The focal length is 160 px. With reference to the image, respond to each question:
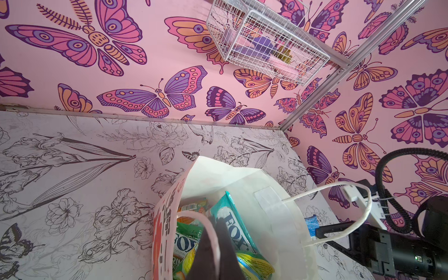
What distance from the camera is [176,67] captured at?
1.560ft

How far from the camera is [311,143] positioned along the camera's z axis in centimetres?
83.6

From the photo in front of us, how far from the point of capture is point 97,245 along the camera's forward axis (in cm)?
31.5

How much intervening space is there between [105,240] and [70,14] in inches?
17.27

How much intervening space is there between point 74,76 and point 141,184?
1.023 feet

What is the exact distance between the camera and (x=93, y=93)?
1.488ft

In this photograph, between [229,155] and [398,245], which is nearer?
[398,245]

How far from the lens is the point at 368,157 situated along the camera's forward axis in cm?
64.1

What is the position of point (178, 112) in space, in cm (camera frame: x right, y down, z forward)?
(-14.3, -8.9, 61.0)

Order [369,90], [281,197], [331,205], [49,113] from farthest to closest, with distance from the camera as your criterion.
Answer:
[331,205], [369,90], [49,113], [281,197]

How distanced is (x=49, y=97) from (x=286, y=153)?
915 mm

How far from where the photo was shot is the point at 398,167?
57.2 centimetres

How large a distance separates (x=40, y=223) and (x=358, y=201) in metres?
0.627

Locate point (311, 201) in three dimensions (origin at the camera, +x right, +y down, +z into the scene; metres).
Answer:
(0.417, 0.258, 0.675)

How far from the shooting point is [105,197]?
0.366m

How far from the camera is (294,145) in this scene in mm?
913

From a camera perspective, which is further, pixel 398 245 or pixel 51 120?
pixel 51 120

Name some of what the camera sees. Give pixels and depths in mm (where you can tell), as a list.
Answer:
- teal packet (234, 225): 272 mm
- yellow-green packet (254, 264)
- green packet (186, 242): 264 mm
